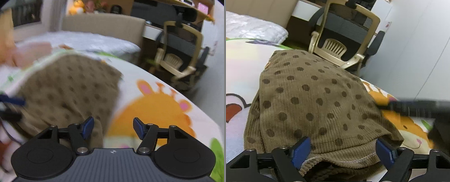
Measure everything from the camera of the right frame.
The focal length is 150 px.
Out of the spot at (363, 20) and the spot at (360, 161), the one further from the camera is the spot at (363, 20).
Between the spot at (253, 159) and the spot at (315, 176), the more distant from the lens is the spot at (315, 176).
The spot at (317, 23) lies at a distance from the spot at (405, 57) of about 806 mm.
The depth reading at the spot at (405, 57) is 1177 mm.
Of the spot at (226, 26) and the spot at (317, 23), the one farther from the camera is the spot at (317, 23).
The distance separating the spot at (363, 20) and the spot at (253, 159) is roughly 1195 mm.
